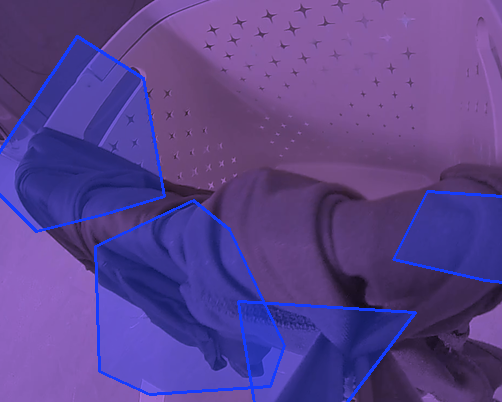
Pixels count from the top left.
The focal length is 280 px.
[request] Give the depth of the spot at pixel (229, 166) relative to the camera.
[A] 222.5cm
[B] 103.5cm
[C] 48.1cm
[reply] [C]
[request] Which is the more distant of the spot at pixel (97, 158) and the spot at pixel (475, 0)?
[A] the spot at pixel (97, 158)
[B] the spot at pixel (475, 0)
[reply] [A]
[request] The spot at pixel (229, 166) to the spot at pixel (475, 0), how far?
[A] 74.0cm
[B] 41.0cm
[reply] [B]
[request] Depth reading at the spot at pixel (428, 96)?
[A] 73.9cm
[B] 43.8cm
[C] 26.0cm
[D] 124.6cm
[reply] [C]
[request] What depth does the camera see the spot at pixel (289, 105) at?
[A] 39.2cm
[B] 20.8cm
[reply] [A]
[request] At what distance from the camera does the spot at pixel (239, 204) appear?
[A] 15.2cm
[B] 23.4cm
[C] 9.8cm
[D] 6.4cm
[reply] [C]
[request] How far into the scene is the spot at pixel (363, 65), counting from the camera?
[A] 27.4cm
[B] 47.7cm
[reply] [A]
